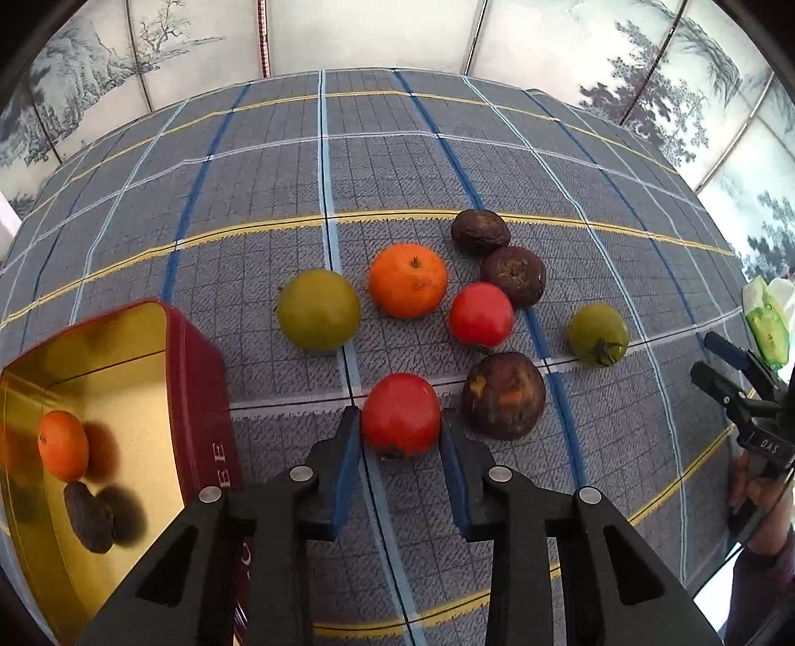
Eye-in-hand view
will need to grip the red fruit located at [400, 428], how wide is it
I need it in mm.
Around 29 millimetres
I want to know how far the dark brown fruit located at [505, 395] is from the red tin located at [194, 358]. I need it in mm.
Around 125 millimetres
